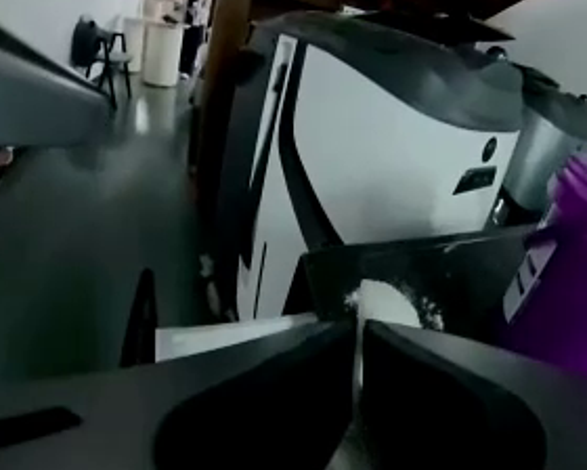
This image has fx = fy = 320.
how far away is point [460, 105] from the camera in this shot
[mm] 405 millimetres
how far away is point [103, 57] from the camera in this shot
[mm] 2493 millimetres
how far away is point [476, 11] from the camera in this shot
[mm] 1261 millimetres
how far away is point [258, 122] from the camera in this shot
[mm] 674 millimetres
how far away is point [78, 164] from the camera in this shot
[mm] 1904 millimetres
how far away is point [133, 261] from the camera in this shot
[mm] 1384 millimetres
